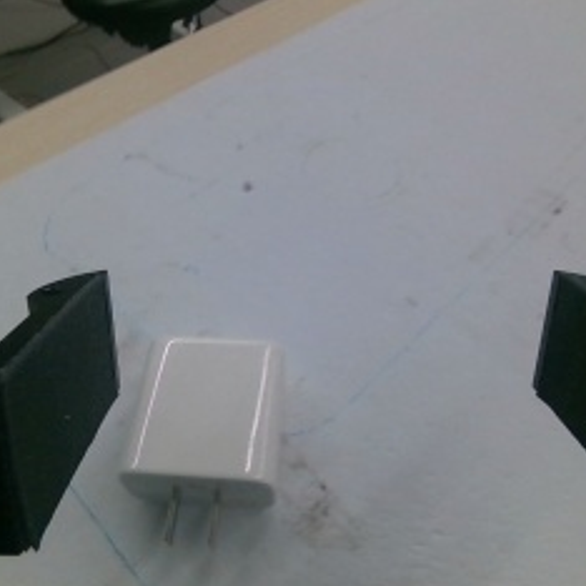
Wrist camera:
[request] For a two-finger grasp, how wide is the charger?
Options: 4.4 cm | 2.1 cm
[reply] 4.4 cm
